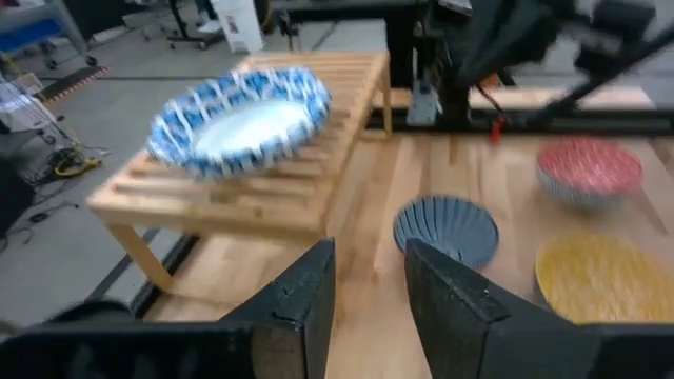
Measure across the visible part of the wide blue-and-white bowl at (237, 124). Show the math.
Actual size ≈ 17.2 cm
Edge pixels: (146, 146), (330, 99)
Size in the image = √((330 - 146)² + (146 - 99)²) = 190 px
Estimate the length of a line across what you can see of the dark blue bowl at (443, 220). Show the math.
Actual size ≈ 11.8 cm
Edge pixels: (396, 216), (498, 240)
Size in the image = √((498 - 396)² + (240 - 216)²) = 105 px
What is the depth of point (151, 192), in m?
0.345
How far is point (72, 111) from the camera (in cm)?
327.6
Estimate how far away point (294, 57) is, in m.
0.584
